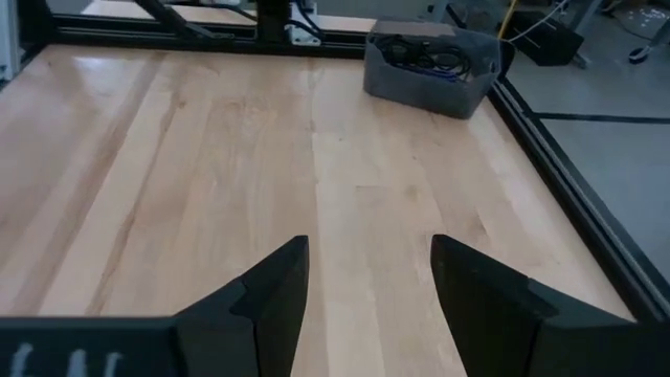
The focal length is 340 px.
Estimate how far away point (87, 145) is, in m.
0.392
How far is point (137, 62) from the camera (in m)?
0.519
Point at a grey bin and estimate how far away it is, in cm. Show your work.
Position in the image: (429, 92)
Edges: (366, 51), (493, 81)
Span in pixels = √((493 - 366)² + (81 - 51)²) = 130 px
True span ≈ 17.7 cm
Depth = focal length · true span / span in pixels = 340 · 17.7 / 130 = 46.3 cm
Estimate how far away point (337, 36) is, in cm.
60.9
